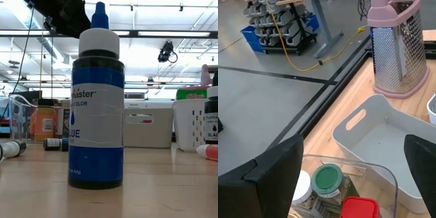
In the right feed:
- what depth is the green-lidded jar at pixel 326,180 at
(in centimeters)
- ~26.4 cm.
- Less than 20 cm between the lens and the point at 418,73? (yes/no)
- No.
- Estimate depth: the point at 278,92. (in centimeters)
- ~245.1 cm.
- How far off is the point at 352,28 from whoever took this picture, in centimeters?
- ~319.8 cm.
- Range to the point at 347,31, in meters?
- ~3.189 m.
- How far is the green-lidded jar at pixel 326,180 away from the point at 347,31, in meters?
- ~3.247 m.
